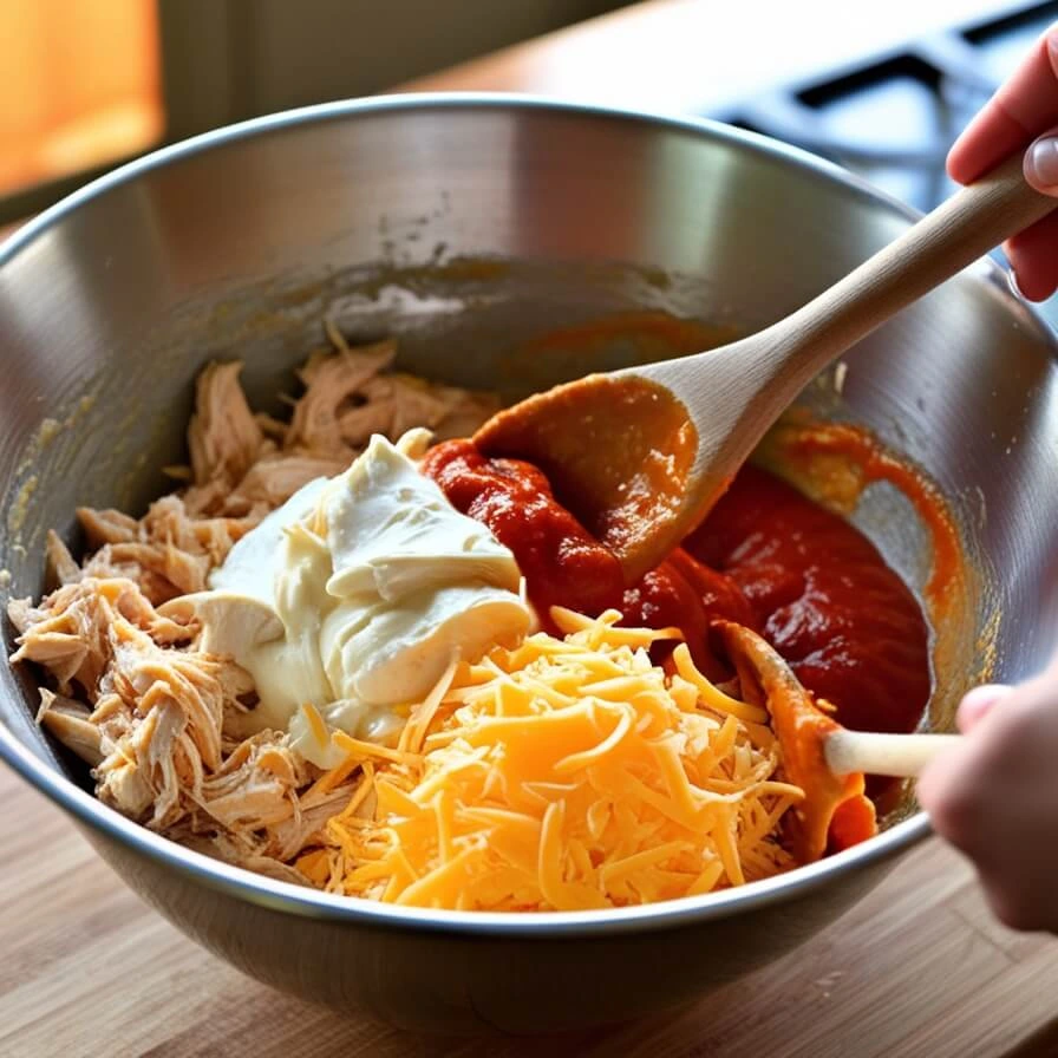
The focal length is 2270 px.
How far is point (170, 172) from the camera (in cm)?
61.6
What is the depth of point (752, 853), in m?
0.55
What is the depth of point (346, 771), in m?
0.55
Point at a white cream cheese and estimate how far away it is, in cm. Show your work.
Location: (359, 600)
Edges: (239, 664), (483, 526)
Size in the image = sqrt((483 - 239)**2 + (664 - 526)**2) = 280 px
True size ~ 7.1 cm
Distance = focal length * true size / size in the image = 2270 * 7.1 / 280 = 57.6 cm
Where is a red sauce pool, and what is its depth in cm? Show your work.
Location: (724, 579)
Edges: (423, 469), (926, 650)
Size in the image = sqrt((926 - 423)**2 + (650 - 469)**2) = 535 px
True size ~ 14.6 cm
Distance = focal length * true size / size in the image = 2270 * 14.6 / 535 = 61.9 cm
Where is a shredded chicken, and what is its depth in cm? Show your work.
Location: (169, 556)
Edges: (126, 811), (330, 330)
Size in the image = sqrt((330 - 126)**2 + (811 - 330)**2) = 522 px
True size ~ 13.2 cm
Distance = focal length * true size / size in the image = 2270 * 13.2 / 522 = 57.4 cm
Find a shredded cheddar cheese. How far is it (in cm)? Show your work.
Location: (560, 785)
Edges: (301, 856), (776, 753)
Size in the image = sqrt((776 - 301)**2 + (856 - 753)**2) = 486 px
True size ~ 11.2 cm
Distance = focal length * true size / size in the image = 2270 * 11.2 / 486 = 52.3 cm
